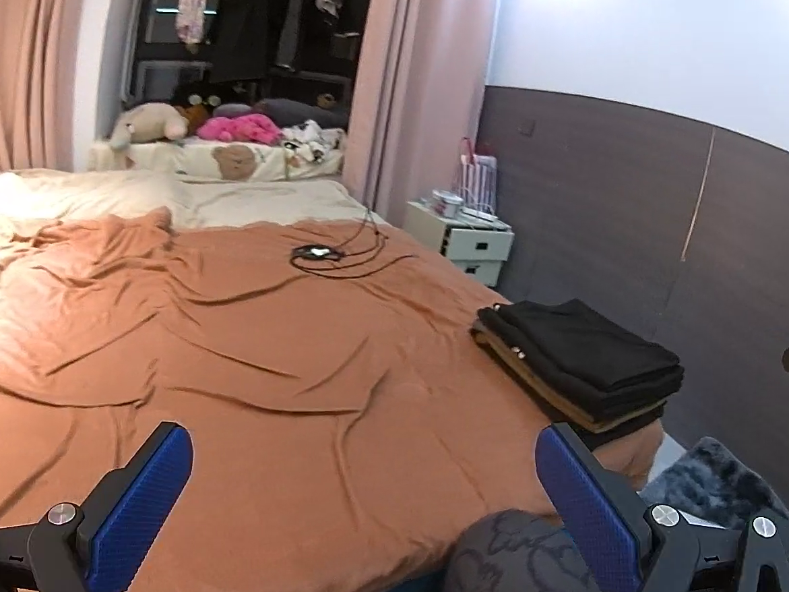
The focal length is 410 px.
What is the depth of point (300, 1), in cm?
171.8
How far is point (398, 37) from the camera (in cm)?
159.8
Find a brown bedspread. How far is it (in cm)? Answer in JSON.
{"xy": [348, 418], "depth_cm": 54.0}
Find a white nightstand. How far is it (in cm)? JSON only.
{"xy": [478, 247], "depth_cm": 182.9}
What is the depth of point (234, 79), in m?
1.831
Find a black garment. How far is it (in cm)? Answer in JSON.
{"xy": [246, 28], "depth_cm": 168.1}
